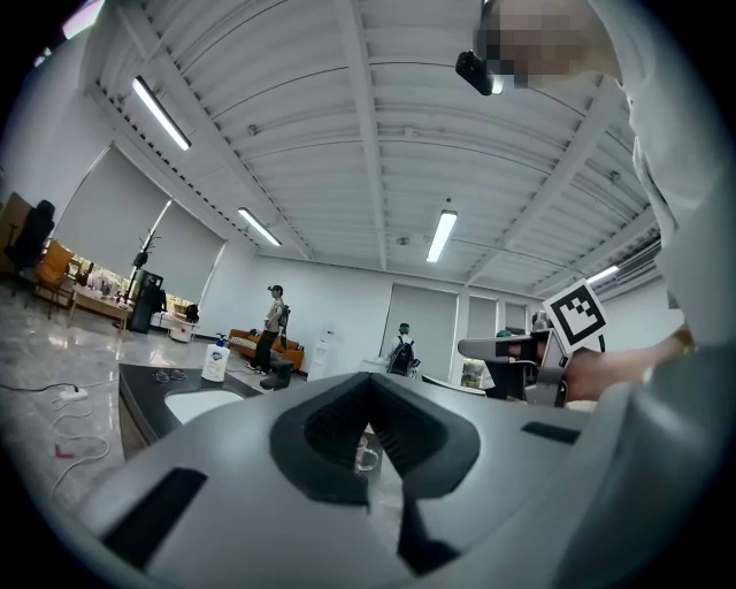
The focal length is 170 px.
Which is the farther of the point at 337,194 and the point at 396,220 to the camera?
the point at 396,220

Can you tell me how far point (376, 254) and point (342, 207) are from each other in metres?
1.444

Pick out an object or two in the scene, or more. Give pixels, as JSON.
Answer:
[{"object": "glass cup", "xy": [367, 458]}]

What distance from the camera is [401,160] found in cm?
161.1

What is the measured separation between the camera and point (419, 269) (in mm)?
3842

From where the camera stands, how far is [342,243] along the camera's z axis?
361.1cm

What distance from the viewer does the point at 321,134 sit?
1435mm

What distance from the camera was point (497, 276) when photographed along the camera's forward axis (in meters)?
3.369

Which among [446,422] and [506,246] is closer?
[446,422]

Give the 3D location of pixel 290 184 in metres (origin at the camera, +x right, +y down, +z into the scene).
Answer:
(-1.150, -1.593, 2.228)

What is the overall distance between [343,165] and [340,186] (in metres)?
0.372

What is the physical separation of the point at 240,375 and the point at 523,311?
6228 mm

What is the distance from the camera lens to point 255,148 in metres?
1.627

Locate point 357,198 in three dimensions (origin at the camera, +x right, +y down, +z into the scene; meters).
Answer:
(-0.153, -1.337, 2.318)

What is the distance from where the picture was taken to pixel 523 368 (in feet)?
0.596

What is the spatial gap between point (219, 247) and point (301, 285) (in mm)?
2442

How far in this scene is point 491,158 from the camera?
125.9cm

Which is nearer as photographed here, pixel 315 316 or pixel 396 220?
pixel 396 220
